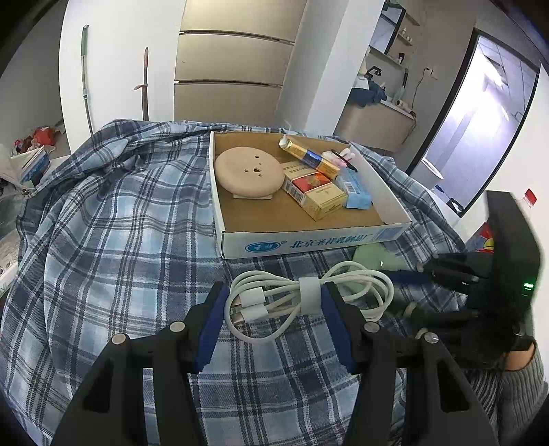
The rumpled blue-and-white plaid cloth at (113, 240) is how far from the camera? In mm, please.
The rumpled blue-and-white plaid cloth at (113, 240) sits about 171 mm away.
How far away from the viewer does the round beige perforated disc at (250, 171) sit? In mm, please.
Roughly 230 mm.
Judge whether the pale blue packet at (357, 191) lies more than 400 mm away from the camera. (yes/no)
no
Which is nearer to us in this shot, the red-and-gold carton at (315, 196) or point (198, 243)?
Point (198, 243).
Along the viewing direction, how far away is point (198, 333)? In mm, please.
73 mm or so.
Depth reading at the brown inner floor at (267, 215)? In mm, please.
I'd say 242 mm.
